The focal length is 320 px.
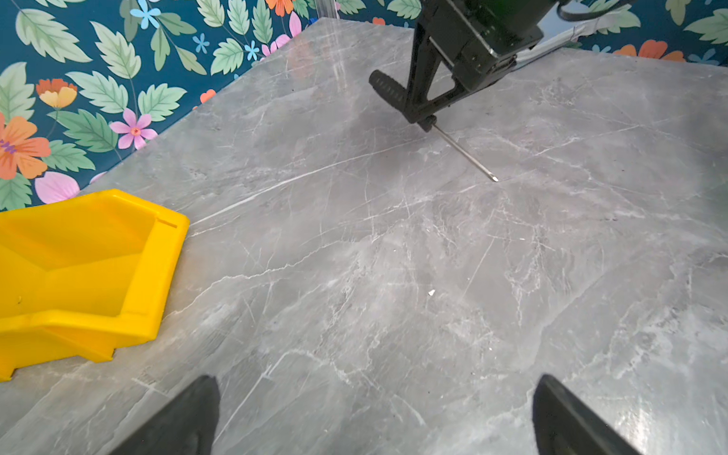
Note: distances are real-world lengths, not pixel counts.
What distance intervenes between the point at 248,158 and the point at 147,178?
139mm

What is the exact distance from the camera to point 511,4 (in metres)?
0.18

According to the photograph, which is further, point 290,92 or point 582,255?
point 290,92

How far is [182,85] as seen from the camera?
54.9 cm

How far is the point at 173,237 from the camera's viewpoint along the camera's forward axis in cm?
33.0

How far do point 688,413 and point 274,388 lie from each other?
0.29 metres

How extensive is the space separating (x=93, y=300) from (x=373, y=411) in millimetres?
304

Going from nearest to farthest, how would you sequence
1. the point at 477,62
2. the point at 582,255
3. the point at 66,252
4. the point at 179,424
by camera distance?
the point at 179,424 → the point at 477,62 → the point at 582,255 → the point at 66,252

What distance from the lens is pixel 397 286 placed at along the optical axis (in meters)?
0.30

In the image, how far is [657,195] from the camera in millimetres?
304

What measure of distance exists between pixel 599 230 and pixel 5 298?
58.5 centimetres

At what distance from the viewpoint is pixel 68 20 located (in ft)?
1.36

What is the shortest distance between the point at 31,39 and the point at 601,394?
68.1 cm

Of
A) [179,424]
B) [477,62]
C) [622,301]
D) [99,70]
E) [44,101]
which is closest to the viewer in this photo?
[179,424]

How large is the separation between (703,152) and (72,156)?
0.80 meters

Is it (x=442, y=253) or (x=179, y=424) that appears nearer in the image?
(x=179, y=424)

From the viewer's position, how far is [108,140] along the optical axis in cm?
49.6

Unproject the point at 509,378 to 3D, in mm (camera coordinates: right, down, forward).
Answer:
(109, 105, 238)

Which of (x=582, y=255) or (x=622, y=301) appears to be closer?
(x=622, y=301)

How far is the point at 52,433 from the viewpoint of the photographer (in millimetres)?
274

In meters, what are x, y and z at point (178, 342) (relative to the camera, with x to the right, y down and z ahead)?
(-0.166, 0.096, 0.301)

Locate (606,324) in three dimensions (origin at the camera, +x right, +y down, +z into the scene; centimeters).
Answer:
(19.2, 7.1, 24.6)

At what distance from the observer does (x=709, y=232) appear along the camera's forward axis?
27.3cm
